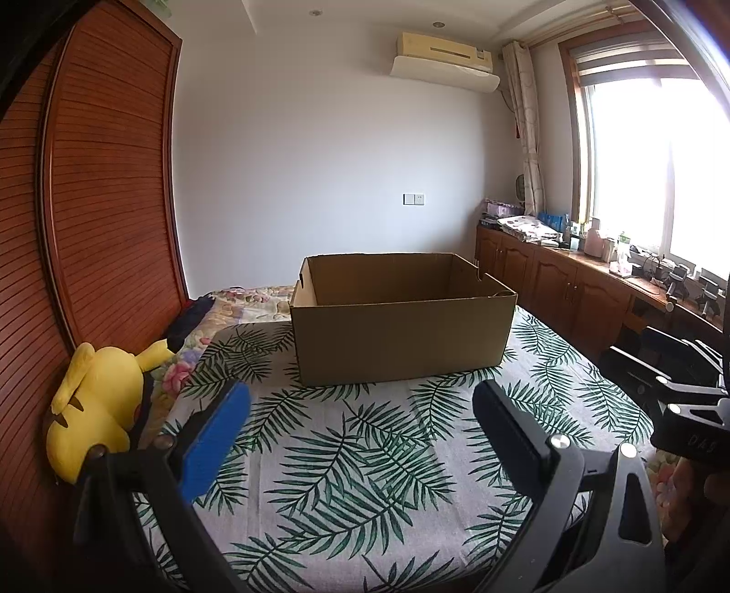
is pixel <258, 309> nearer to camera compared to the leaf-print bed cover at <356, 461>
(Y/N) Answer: N
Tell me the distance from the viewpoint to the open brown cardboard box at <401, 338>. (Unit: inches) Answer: 14.0 in
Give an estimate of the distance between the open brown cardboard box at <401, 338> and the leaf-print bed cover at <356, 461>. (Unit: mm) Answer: 163 mm
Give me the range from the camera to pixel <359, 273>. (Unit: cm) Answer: 55.9 cm
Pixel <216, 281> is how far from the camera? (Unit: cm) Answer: 215.8 cm
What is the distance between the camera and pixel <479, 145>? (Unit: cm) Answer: 197.8 cm
